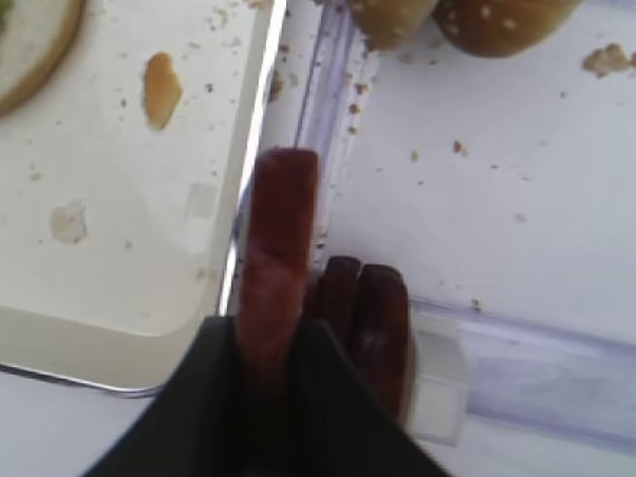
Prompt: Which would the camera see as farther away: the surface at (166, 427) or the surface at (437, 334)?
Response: That's the surface at (437, 334).

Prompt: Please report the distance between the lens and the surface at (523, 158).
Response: Around 8.7 inches.

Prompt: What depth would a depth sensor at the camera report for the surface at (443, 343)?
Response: About 8.5 inches.

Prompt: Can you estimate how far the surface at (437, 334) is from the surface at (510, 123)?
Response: Estimated: 2.7 inches.

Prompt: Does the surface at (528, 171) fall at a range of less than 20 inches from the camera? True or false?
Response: true

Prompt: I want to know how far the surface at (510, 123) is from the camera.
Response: 8.6 inches from the camera.

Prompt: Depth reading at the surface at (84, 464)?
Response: Depth: 9.8 inches.

